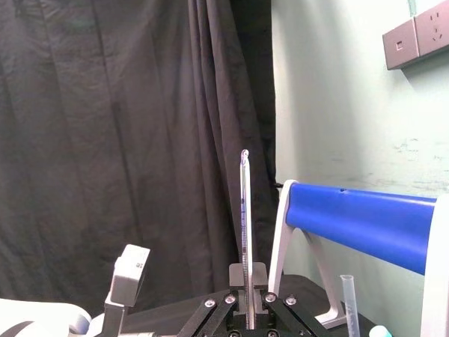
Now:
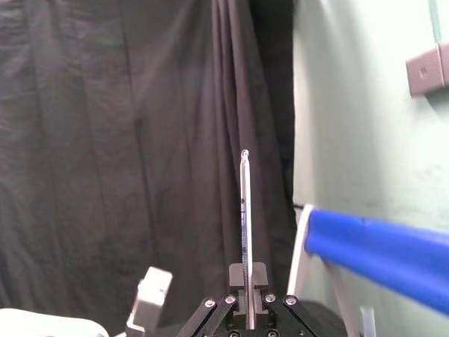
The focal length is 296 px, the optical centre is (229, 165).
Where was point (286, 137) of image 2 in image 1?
[267, 117]
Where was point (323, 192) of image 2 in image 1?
[305, 170]
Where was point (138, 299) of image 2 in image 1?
[115, 275]
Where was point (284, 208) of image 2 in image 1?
[267, 188]
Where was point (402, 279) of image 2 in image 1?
[379, 244]
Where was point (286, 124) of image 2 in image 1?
[266, 104]
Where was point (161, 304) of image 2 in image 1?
[137, 278]
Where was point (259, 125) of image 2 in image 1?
[239, 105]
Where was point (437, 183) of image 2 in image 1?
[413, 155]
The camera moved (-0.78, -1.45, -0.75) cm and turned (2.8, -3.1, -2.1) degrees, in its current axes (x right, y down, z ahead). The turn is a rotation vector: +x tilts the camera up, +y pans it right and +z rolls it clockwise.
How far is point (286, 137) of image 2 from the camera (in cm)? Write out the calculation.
In image 1: (267, 117)
Lens distortion: small
Corrected for the turn = (267, 117) rotated by (-2.8, 3.1, 2.1) degrees = (285, 133)
Parallax in y = 133 - 137 = -4 px, too small to triangulate
Estimated depth ≈ 116.7 cm
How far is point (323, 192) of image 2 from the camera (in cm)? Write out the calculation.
In image 1: (305, 170)
Lens distortion: small
Corrected for the turn = (305, 170) rotated by (-2.8, 3.1, 2.1) degrees = (322, 188)
Parallax in y = 188 - 192 = -4 px, too small to triangulate
Estimated depth ≈ 117.1 cm
